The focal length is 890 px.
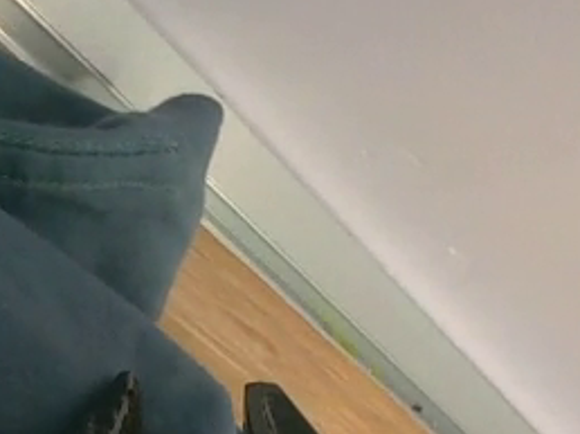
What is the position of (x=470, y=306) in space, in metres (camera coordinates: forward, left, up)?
(0.259, -0.052, -0.026)

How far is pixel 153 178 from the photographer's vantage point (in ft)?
0.544

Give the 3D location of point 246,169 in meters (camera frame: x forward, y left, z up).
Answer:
(0.216, 0.011, 0.011)

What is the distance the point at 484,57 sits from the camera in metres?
0.179

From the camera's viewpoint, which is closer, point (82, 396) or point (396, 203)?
point (82, 396)

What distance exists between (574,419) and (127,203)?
19.2cm

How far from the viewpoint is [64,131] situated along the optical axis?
15.2cm

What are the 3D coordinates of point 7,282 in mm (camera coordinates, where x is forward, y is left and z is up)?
(126, 41, -10)

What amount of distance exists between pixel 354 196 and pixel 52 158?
0.102 meters

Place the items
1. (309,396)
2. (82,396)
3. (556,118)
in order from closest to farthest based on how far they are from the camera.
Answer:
(82,396) < (556,118) < (309,396)

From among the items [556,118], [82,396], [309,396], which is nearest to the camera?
[82,396]

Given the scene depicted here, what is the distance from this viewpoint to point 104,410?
0.409 ft

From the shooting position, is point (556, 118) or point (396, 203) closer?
point (556, 118)

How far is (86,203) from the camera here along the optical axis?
0.512 feet

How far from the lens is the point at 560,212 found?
20.8 centimetres

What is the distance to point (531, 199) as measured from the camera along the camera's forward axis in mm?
208

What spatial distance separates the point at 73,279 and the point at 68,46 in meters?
0.068

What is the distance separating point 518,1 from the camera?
16.4cm

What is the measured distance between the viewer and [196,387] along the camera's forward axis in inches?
5.85

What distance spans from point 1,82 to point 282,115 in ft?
0.258

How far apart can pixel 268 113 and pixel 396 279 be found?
6.5 centimetres

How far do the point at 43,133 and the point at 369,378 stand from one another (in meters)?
0.129
